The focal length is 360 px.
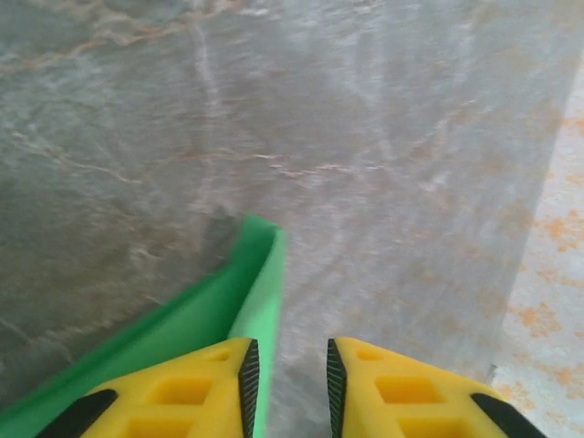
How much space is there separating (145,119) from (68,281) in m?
0.04

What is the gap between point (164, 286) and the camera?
8.5 cm

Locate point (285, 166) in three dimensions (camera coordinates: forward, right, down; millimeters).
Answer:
(104, -1, -15)

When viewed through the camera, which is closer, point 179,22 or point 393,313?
point 179,22

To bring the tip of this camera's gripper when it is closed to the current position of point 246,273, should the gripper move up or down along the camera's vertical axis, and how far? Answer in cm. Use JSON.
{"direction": "up", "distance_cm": 2.0}

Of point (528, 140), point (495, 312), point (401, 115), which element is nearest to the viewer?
point (401, 115)

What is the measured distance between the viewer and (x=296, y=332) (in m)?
0.13

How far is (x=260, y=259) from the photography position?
0.344 feet

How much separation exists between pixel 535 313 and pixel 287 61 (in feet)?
1.98

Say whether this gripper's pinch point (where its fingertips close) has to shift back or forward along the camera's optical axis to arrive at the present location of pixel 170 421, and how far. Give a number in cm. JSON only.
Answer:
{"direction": "back", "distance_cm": 3.6}

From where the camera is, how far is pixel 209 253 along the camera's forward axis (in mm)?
92

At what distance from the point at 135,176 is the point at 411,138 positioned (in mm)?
121

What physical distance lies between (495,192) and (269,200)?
0.25 m

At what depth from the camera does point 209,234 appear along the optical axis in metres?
0.09

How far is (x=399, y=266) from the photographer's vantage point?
0.18m

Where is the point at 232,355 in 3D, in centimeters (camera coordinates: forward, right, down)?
(7.8, -1.2, 2.9)

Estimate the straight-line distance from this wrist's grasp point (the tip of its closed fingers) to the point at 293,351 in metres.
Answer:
0.04

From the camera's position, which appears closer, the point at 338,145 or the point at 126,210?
the point at 126,210

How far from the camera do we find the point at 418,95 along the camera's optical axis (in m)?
0.15

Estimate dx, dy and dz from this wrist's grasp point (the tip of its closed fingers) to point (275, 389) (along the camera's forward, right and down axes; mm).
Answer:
(37, -6, 27)

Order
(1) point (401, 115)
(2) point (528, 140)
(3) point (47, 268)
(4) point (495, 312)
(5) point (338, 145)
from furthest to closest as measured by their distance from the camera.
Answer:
1. (4) point (495, 312)
2. (2) point (528, 140)
3. (1) point (401, 115)
4. (5) point (338, 145)
5. (3) point (47, 268)

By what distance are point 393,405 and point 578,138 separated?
566mm

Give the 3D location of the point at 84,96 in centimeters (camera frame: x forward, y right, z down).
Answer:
(6.3, -3.6, -2.2)

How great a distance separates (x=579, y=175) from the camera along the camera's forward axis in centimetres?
47.4

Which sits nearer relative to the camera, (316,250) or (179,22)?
(179,22)

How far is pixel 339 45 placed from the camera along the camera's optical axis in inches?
4.23

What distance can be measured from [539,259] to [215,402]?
23.52 inches
